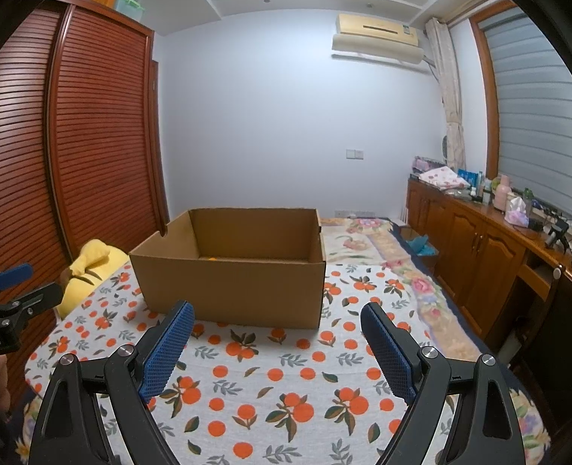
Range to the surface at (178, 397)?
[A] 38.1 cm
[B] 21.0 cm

B

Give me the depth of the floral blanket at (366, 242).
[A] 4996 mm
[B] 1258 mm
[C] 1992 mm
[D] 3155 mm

B

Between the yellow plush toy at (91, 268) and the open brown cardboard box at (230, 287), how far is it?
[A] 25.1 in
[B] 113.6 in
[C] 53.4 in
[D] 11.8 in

A

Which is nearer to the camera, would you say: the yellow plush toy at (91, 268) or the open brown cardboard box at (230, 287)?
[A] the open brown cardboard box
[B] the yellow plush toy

A

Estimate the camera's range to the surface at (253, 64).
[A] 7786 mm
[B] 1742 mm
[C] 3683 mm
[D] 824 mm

B

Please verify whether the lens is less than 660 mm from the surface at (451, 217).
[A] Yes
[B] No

B

